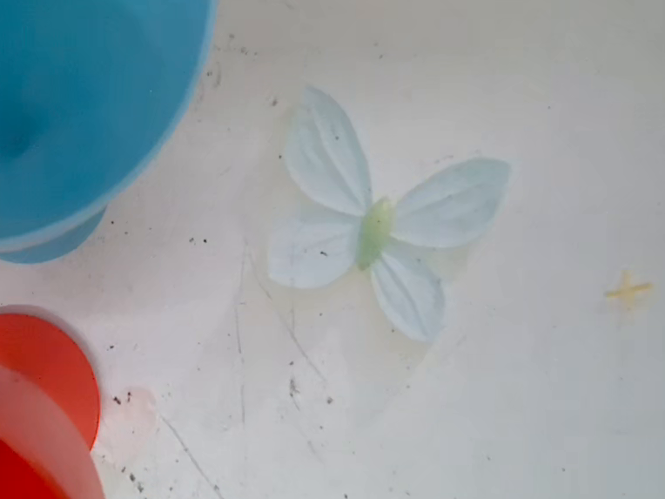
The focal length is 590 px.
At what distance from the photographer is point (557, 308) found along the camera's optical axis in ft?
1.06

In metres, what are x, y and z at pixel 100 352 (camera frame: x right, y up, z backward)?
(-0.096, -0.041, -0.231)

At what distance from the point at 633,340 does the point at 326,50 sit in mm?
190

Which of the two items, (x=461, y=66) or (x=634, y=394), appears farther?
(x=634, y=394)

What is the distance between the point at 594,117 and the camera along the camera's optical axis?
0.33m

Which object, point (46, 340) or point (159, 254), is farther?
point (159, 254)

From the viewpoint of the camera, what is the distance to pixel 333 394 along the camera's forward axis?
0.28 m

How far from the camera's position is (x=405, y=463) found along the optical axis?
0.943 ft

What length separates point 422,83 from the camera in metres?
0.30

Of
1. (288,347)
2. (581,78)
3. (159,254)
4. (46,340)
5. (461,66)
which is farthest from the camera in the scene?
(581,78)

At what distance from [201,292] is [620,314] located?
0.20 m

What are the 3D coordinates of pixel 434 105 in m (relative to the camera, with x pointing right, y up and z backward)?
(0.040, 0.060, -0.301)

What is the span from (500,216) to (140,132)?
0.24 metres

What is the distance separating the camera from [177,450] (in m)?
0.24

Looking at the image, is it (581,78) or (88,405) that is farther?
(581,78)

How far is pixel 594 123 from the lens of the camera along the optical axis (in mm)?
334

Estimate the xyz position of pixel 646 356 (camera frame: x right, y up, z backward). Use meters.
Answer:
(0.133, -0.047, -0.340)

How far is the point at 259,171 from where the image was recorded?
0.27 m

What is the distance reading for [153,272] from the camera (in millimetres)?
243

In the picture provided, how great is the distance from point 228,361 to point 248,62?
0.407ft

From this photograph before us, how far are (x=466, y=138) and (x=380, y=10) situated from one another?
67 mm

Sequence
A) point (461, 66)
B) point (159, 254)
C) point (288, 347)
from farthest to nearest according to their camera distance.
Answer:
point (461, 66) → point (288, 347) → point (159, 254)

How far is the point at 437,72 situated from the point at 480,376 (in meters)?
0.13
